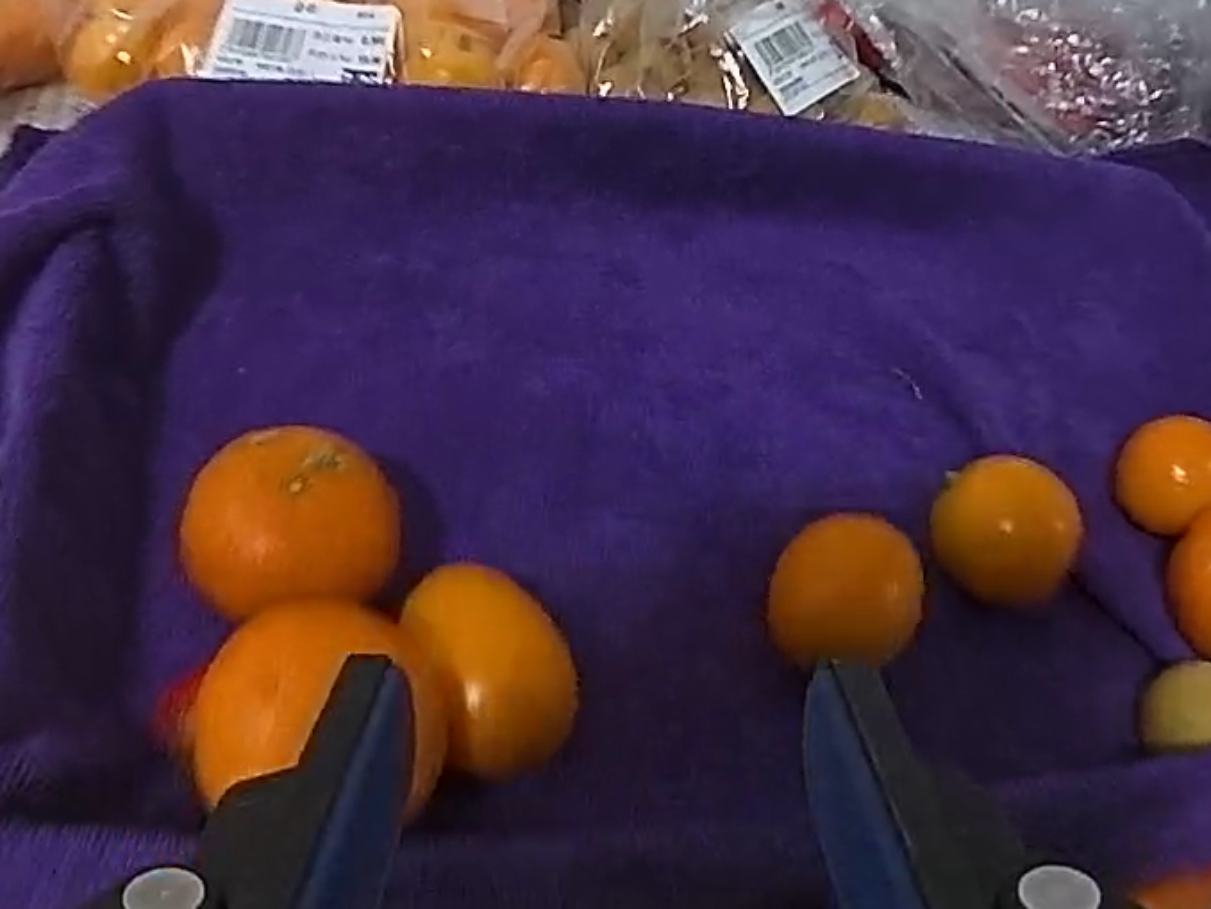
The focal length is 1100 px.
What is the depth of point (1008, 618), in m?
0.239
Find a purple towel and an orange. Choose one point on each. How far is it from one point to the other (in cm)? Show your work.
Purple towel: at (622, 338), depth ~ 27.9 cm
Orange: at (284, 517), depth ~ 18.8 cm
Difference across the image ~ 7.1 cm
Depth difference = 27.9 - 18.8 = 9.1 cm
Straight-line distance = sqrt(difference across the image**2 + depth difference**2) = sqrt(7.1**2 + 9.1**2) = 11.5 cm
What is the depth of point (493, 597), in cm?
19.0
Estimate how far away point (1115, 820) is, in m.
0.177
